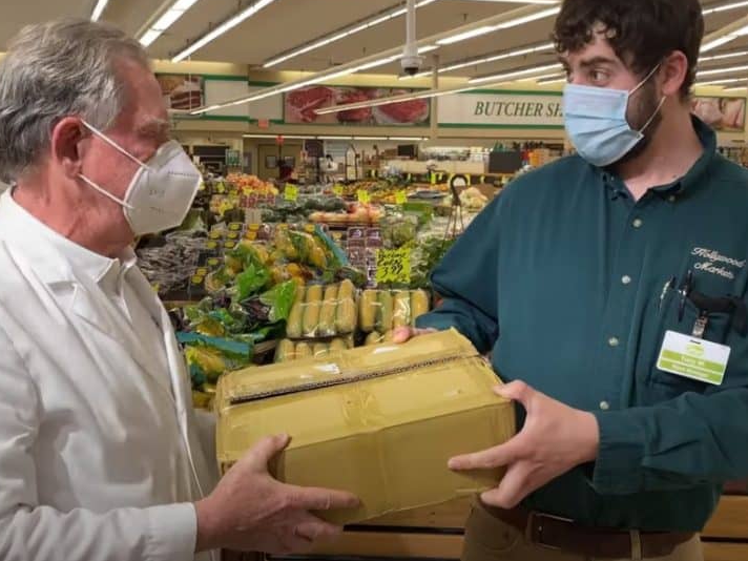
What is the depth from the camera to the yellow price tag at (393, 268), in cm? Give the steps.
Opposite edges: (392, 248), (392, 285)
Actual span across the view ~ 18.0 cm
Span in pixels = 285 - 248 = 37 px
Focal length ~ 790 px
Depth = focal length * actual span / span in pixels = 790 * 18.0 / 37 = 384.3 cm
